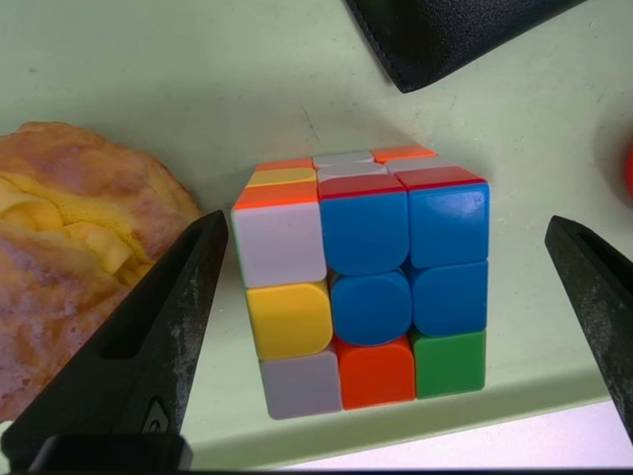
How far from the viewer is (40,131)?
11.2 cm

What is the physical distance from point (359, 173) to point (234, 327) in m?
0.08

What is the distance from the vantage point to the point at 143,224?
113 millimetres

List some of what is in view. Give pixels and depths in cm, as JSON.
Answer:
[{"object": "cube", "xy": [363, 280], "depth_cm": 9.6}, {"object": "bun", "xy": [26, 264], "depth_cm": 9.5}]

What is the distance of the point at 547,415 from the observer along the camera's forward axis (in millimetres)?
183

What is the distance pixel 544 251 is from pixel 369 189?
99 millimetres

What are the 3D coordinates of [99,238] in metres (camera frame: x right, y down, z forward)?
(-0.051, 0.000, 0.106)

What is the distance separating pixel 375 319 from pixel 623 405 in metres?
0.06

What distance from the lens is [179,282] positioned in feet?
0.31

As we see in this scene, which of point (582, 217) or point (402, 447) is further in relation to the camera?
point (402, 447)

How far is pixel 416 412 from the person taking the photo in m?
0.17

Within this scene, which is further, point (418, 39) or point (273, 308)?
point (418, 39)

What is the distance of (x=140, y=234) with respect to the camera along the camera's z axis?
11.2cm

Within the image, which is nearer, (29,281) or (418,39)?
(29,281)

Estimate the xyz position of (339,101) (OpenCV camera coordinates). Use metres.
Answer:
(0.008, -0.043, 0.136)

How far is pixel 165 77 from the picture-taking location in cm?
13.3

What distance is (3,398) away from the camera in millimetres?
100

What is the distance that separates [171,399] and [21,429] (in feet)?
0.08
